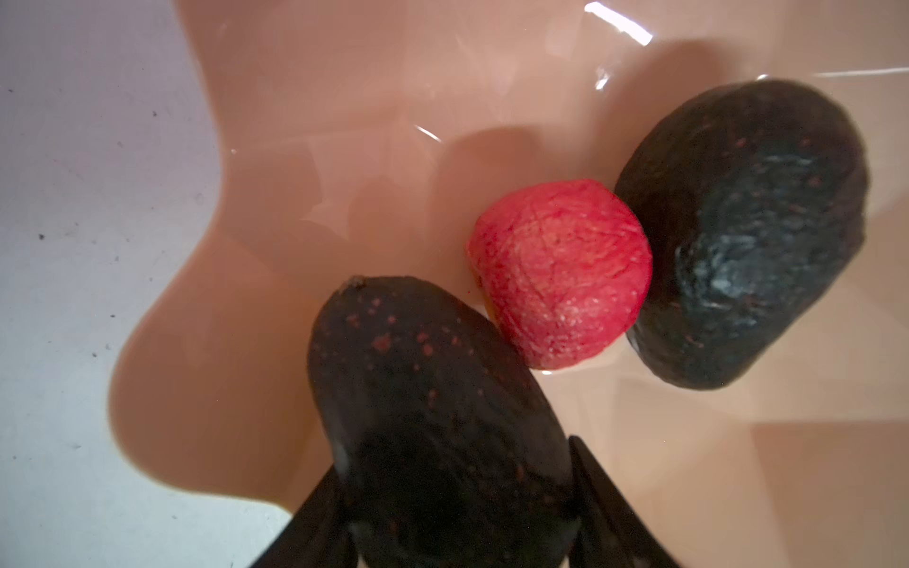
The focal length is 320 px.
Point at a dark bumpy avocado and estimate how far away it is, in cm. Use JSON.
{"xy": [743, 184], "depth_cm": 7.9}
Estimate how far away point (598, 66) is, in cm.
9.6
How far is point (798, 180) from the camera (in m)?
0.077
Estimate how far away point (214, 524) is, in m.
0.138
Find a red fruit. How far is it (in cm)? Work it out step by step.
Pixel: (560, 257)
Edges: (530, 187), (602, 349)
Size in the image = sqrt((602 - 530)^2 + (349 - 187)^2) = 177 px
Actual size ≈ 4.8 cm
Depth = focal length * actual size / size in the image = 320 * 4.8 / 177 = 8.7 cm
